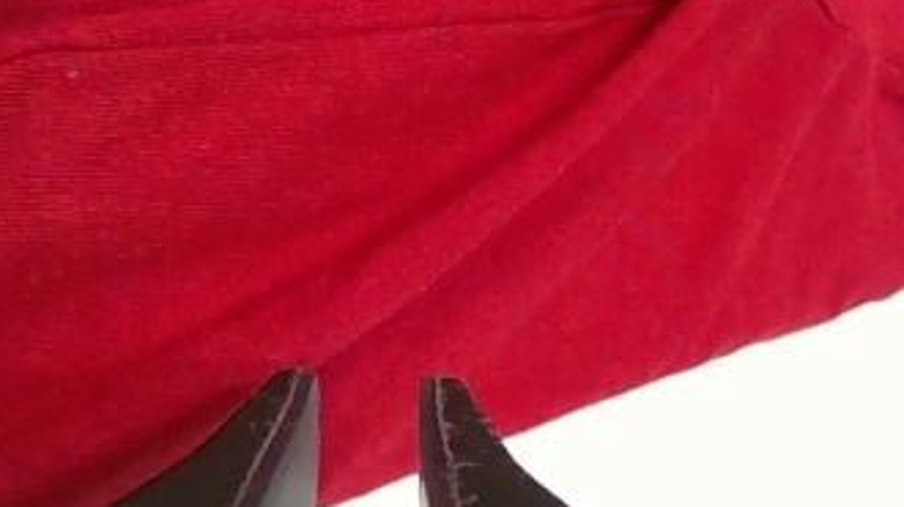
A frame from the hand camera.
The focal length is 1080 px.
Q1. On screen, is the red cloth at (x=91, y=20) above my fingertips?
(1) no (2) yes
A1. (2)

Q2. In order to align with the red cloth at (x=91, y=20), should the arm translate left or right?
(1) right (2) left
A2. (2)

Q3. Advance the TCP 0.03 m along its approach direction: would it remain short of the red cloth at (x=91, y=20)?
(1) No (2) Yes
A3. (2)

